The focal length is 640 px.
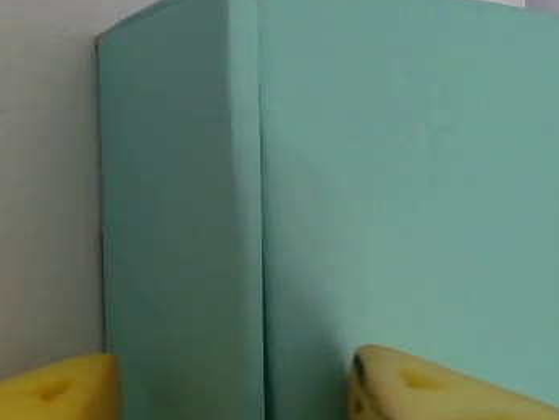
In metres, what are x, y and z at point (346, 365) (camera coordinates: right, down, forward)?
(0.009, 0.022, 0.095)

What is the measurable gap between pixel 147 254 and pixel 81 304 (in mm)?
18

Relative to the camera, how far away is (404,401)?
0.254 feet

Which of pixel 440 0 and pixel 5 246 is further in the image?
pixel 440 0

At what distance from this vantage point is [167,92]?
0.299 ft

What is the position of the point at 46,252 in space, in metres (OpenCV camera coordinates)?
(-0.037, 0.007, 0.097)

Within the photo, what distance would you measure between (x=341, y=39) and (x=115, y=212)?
45 mm

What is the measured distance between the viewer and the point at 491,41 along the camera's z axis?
12.2cm

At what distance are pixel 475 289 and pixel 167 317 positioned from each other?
2.24 inches

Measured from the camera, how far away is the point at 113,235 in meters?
0.102

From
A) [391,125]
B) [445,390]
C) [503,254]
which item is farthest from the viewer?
[503,254]

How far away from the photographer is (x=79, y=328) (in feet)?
0.342

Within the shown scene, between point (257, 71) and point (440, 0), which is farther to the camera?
point (440, 0)

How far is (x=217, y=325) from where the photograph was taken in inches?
3.41

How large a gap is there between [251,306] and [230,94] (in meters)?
0.028

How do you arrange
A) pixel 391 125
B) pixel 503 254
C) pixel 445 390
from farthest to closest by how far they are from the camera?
pixel 503 254
pixel 391 125
pixel 445 390

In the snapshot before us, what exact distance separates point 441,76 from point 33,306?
0.078 metres

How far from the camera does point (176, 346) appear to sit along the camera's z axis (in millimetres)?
92

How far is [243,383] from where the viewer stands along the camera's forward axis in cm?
8.4

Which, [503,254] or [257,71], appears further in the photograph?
[503,254]

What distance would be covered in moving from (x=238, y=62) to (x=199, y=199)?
20 millimetres

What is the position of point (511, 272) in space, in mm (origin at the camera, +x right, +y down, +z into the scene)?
(44, 12, 126)

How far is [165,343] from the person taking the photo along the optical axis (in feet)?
0.308
